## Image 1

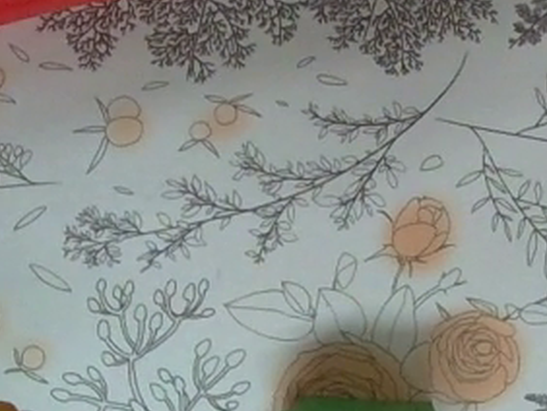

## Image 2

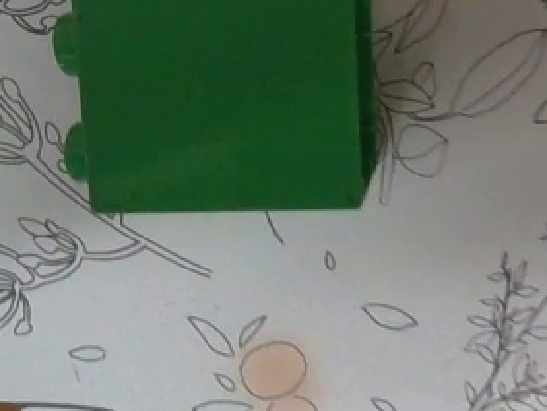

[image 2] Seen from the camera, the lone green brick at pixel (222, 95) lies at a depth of 10.4 cm.
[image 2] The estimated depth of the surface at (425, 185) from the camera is 13.2 cm.
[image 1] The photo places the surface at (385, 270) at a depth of 22.2 cm.
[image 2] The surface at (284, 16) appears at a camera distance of 10.0 cm.
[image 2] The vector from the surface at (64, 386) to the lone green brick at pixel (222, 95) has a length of 7.8 cm.
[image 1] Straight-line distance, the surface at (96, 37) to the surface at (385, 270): 11.2 cm.
